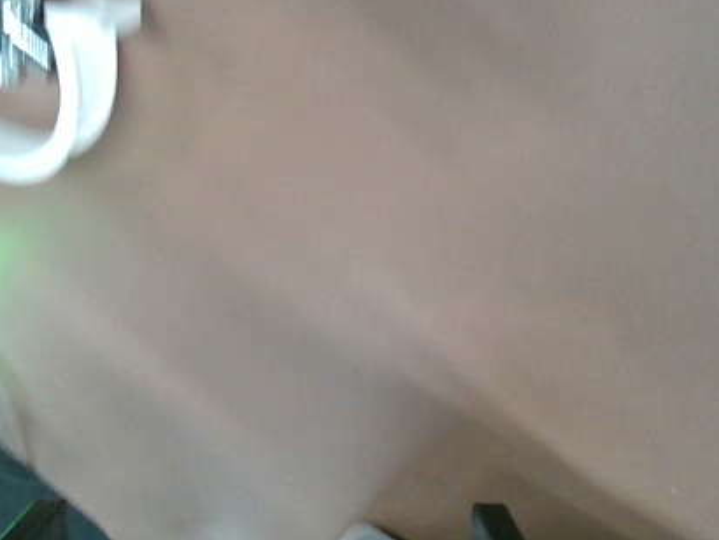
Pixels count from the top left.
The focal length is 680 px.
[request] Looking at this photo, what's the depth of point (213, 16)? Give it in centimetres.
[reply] 23.4 centimetres
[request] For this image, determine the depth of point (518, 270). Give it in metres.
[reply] 0.250 metres
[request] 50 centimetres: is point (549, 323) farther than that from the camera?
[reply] No
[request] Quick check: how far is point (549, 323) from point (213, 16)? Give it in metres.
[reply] 0.165 metres
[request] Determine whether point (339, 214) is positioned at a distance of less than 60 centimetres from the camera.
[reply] Yes
